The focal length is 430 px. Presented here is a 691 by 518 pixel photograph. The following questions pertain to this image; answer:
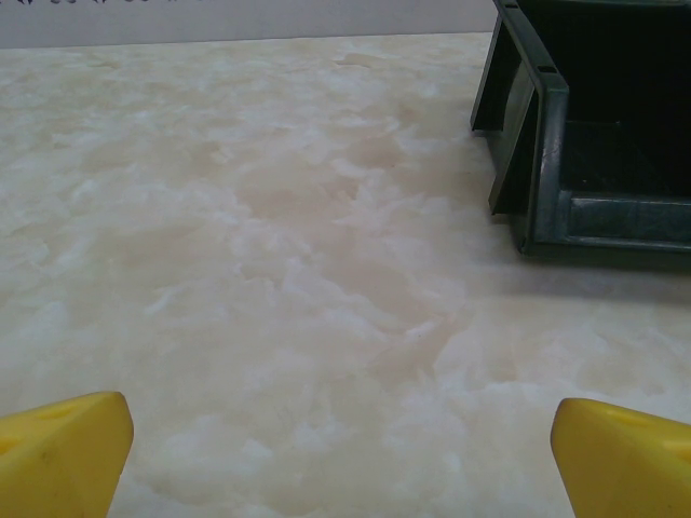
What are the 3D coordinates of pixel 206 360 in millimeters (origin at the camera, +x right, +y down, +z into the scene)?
(-54, 40, 174)

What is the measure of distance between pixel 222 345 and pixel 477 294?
11.8 cm

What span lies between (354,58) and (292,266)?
24.8 cm

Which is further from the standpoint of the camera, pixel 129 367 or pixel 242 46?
pixel 242 46

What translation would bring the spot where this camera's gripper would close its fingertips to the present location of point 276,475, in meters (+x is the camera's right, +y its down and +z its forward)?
(-0.022, 0.039, 0.051)

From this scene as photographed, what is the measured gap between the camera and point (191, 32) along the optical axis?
15.32 inches

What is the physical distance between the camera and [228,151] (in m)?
0.276

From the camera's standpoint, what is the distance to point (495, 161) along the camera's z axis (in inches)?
10.60

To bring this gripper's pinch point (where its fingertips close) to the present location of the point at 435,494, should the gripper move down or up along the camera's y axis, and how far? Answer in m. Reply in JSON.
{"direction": "down", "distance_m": 0.044}

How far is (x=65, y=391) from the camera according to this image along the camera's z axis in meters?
0.164

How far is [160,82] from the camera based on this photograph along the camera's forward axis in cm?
33.9

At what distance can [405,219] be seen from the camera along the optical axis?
23.4cm

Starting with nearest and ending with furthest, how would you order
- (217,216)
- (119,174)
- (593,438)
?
(593,438), (217,216), (119,174)

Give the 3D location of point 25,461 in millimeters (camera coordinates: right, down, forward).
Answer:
(-48, 30, 64)

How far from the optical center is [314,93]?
0.331 meters

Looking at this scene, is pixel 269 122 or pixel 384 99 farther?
pixel 384 99

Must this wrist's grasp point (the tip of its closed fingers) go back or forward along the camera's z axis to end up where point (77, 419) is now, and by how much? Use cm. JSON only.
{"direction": "back", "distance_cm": 1.7}

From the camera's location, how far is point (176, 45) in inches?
15.26

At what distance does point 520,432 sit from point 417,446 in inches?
1.56

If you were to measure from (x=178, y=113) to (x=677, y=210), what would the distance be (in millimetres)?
301

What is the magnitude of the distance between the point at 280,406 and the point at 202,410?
29 mm

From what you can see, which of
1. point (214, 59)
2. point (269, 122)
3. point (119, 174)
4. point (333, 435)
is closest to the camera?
point (333, 435)

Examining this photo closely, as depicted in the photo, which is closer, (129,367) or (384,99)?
(129,367)

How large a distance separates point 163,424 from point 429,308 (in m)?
0.119

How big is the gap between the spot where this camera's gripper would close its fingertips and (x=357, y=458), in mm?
66

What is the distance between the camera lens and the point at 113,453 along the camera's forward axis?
0.088 meters

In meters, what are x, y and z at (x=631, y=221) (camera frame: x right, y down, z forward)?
(0.119, -0.017, 0.170)
